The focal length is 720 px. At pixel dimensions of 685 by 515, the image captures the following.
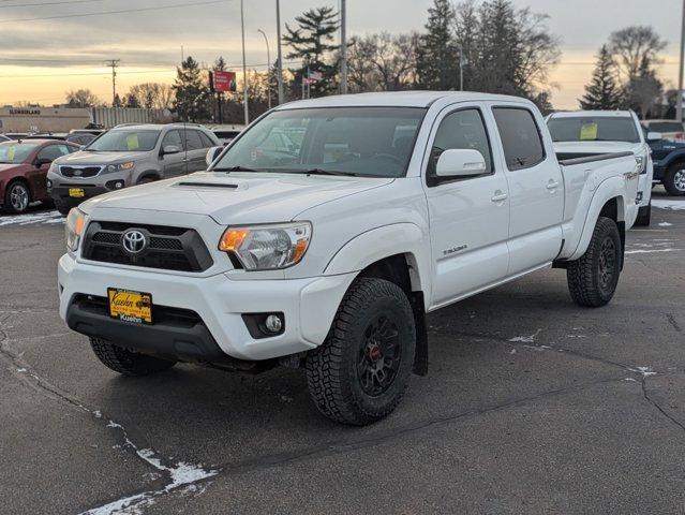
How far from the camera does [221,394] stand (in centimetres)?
469

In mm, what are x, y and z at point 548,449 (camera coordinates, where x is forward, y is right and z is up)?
(3820, 1089, -1013)

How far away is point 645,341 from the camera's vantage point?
574 cm

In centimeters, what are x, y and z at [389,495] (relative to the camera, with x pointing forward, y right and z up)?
(335, 22, -110)

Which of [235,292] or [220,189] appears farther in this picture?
[220,189]

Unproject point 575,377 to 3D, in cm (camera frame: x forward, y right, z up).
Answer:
(493, 159, -82)

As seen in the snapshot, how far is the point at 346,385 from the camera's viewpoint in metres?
3.86

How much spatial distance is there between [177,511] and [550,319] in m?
4.23

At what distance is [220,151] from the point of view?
589 centimetres

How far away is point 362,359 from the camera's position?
13.3 ft

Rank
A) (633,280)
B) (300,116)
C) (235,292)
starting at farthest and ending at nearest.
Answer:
(633,280), (300,116), (235,292)

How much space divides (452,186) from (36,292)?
201 inches

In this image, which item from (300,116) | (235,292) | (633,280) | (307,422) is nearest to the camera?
(235,292)

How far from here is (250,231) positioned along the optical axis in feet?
11.8

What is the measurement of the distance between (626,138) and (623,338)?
6.82 m

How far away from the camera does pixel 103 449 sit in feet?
12.7

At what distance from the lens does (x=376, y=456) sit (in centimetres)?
375

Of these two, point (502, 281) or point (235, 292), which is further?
point (502, 281)

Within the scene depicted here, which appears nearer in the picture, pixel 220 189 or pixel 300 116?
pixel 220 189

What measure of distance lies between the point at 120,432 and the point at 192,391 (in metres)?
0.73

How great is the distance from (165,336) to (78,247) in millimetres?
900

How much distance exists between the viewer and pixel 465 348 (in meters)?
5.67

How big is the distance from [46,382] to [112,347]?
554 millimetres
